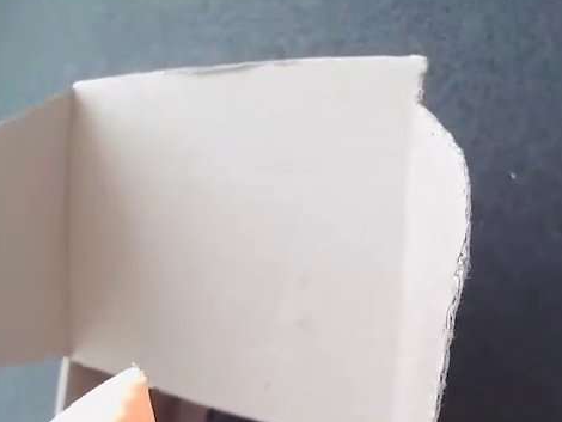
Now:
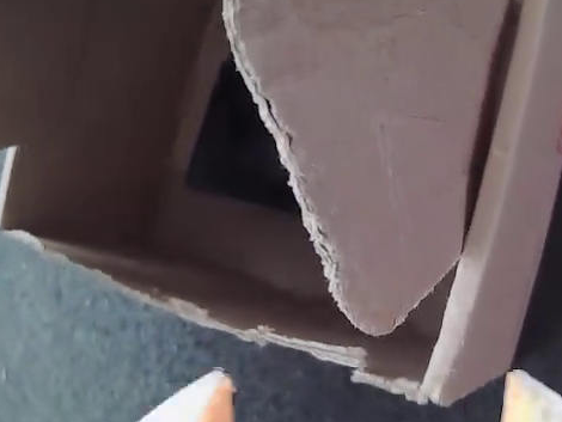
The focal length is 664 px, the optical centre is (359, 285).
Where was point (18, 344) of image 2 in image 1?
out of view
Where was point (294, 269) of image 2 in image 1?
out of view
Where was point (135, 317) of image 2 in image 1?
out of view
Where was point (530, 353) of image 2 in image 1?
out of view
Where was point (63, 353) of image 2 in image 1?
out of view
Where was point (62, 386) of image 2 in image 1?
out of view
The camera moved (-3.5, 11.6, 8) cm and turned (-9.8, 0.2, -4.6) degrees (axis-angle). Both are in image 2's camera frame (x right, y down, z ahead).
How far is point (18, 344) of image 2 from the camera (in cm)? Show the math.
Same point in image 1: out of view, so can't triangulate
Depth by eye: about 32.5 cm
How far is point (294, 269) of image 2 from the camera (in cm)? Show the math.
Same point in image 1: out of view, so can't triangulate
Depth by eye: about 25.2 cm
